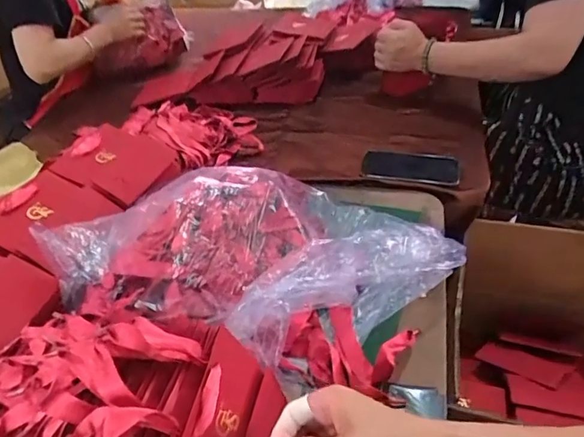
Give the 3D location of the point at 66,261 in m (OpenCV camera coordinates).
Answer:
(-0.261, 0.050, 0.549)

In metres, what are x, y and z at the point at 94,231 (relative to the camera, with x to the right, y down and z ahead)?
(-0.231, 0.015, 0.557)

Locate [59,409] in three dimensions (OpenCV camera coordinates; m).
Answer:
(-0.188, 0.154, 0.383)

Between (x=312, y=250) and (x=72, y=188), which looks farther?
(x=72, y=188)

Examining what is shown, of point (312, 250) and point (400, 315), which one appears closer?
point (312, 250)

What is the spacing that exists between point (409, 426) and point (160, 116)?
74.2 cm

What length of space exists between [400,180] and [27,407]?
0.579 meters

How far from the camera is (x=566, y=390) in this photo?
2.579 ft

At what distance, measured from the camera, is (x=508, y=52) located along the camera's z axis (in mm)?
842

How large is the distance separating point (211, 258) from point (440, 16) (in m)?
1.191

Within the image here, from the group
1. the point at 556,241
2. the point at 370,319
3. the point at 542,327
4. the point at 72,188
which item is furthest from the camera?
the point at 542,327

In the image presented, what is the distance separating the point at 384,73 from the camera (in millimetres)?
998

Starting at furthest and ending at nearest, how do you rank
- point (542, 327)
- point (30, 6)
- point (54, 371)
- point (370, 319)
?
1. point (30, 6)
2. point (542, 327)
3. point (370, 319)
4. point (54, 371)

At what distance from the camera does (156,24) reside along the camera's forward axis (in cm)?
122.4

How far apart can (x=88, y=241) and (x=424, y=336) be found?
1.340 ft

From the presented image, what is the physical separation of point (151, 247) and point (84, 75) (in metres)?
0.718

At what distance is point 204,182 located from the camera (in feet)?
1.995

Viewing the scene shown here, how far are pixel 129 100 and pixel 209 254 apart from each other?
81.0 cm

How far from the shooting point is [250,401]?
44.5 cm

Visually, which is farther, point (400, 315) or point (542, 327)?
point (542, 327)

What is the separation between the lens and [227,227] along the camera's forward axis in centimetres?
59.9

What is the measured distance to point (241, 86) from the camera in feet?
3.423

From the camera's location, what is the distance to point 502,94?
40.97 inches
